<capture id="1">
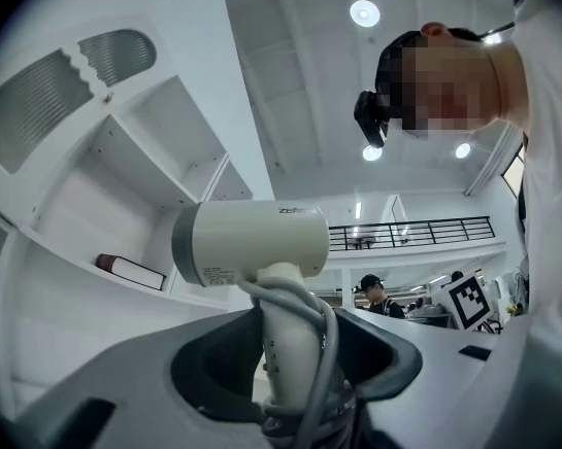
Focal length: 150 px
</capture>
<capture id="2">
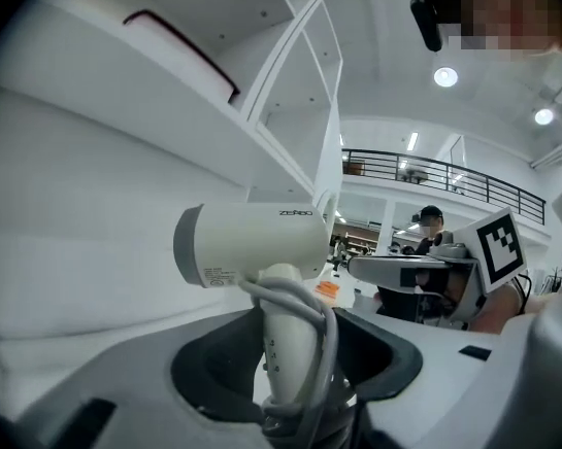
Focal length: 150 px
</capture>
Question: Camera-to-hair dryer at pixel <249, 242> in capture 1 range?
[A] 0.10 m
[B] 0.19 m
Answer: A

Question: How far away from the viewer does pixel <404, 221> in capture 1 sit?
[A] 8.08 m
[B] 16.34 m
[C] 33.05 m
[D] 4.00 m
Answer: D

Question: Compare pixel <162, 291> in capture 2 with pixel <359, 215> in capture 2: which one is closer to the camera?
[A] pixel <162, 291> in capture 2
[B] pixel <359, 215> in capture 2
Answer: A

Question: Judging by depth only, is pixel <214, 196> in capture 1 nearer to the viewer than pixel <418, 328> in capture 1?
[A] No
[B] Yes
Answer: A

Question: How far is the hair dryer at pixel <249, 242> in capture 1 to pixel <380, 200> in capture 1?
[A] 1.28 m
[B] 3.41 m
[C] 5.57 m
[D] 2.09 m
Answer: C

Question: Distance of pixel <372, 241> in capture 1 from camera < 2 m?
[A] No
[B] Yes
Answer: A

